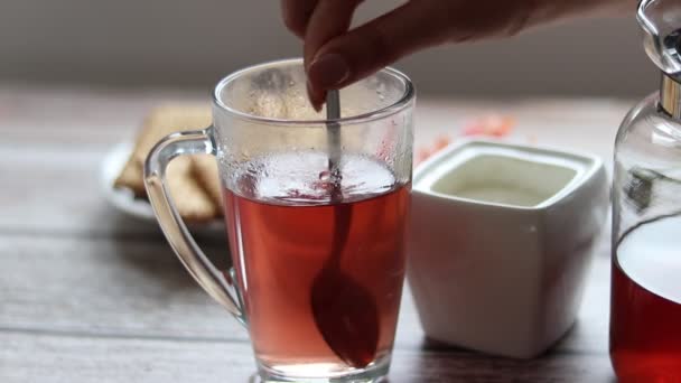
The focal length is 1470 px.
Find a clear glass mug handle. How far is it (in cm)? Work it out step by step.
Pixel: (176, 221)
Opposite edges: (165, 138), (243, 324)
Size in the image = sqrt((243 - 165)^2 + (324 - 138)^2) = 202 px
Real size ≈ 8.9 cm
Distance = focal length * real size / size in the image = 1470 * 8.9 / 202 = 64.8 cm
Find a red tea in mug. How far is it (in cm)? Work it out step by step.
Pixel: (302, 249)
Opposite edges: (291, 372), (325, 155)
Size in the image = sqrt((325 - 291)^2 + (372 - 155)^2) = 220 px
Real size ≈ 9.2 cm
Distance = focal length * real size / size in the image = 1470 * 9.2 / 220 = 61.5 cm
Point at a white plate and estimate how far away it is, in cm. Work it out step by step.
Pixel: (129, 197)
Opposite edges: (101, 167), (223, 233)
Size in the image = sqrt((223 - 101)^2 + (233 - 167)^2) = 139 px
Real size ≈ 7.6 cm
Distance = focal length * real size / size in the image = 1470 * 7.6 / 139 = 80.4 cm
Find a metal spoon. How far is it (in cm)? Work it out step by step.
Pixel: (337, 286)
Opposite edges: (328, 93), (353, 366)
Size in the image = sqrt((353 - 328)^2 + (366 - 93)^2) = 274 px
Real size ≈ 11.6 cm
Distance = focal length * real size / size in the image = 1470 * 11.6 / 274 = 62.2 cm
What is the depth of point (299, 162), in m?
0.612
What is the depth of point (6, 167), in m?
0.892
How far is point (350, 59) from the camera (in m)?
0.579
